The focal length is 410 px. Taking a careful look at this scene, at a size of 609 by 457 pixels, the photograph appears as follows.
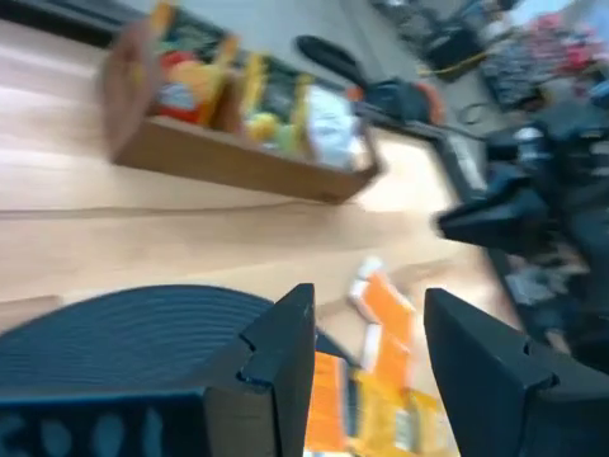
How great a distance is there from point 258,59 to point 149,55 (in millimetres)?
88

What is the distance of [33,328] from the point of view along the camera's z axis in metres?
0.19

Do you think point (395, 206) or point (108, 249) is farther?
point (395, 206)

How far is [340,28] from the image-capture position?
2.35 m

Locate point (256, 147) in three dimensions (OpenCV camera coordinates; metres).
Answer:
(-0.033, -0.057, 0.295)

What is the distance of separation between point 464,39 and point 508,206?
2.88 m

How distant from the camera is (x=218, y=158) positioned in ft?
0.94

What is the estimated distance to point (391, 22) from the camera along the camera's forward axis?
9.559 ft

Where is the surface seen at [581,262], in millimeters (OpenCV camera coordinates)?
(201, 24, 280)

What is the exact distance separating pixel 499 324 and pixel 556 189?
0.851ft

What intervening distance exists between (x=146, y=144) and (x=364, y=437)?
0.23 m

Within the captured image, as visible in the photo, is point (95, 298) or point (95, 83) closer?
point (95, 298)

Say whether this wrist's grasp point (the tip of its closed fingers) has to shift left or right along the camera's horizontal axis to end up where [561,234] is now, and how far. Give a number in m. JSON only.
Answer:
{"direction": "right", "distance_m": 0.172}

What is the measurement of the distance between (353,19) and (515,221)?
2.59 meters

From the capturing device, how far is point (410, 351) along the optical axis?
1.117 feet

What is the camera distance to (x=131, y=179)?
0.847 ft

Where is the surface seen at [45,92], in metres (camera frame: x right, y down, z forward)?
(-0.149, -0.079, 0.250)

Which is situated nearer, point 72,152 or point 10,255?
point 10,255

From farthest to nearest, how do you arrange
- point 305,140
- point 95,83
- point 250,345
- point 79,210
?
point 305,140 > point 95,83 > point 79,210 > point 250,345

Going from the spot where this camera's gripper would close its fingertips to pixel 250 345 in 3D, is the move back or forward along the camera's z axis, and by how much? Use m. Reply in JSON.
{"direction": "back", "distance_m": 0.036}

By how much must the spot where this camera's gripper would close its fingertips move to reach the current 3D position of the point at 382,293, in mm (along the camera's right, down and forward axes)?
(49, 37, 247)

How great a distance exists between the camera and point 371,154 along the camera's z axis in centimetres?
38.3

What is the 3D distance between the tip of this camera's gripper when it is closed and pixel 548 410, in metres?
0.06

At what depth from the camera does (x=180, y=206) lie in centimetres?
27.1

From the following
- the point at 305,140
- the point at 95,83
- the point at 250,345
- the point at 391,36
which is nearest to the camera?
the point at 250,345

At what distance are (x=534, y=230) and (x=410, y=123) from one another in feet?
0.93

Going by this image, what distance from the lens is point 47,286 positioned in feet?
0.68
